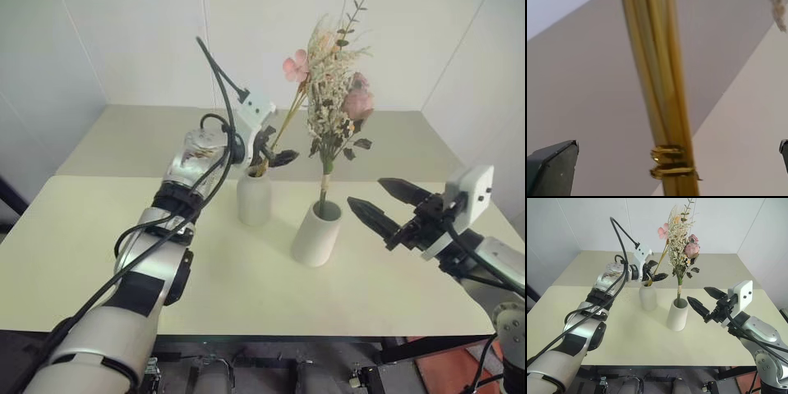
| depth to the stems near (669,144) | 7.7 cm. |
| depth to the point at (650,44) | 7.0 cm. |
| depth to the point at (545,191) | 7.1 cm. |
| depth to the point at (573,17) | 65.0 cm. |
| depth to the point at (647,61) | 7.1 cm. |
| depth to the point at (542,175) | 7.1 cm. |
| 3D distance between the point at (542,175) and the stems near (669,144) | 3.2 cm. |
